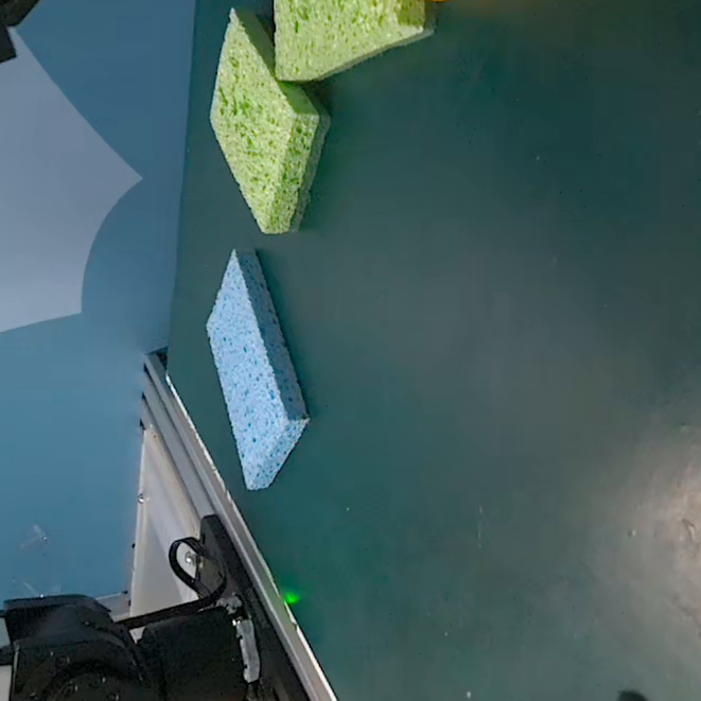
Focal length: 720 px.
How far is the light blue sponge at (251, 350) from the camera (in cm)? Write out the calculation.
Real size ≈ 13.0 cm
Edge pixels: (228, 259), (281, 466)
Size in pixels = √((281 − 228)² + (466 − 259)²) = 214 px
Distance from the camera = focal length × real size / size in pixels = 720 × 13.0 / 214 = 43.7 cm
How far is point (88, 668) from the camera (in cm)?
38.5
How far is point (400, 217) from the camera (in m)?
0.320
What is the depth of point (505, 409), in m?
0.266
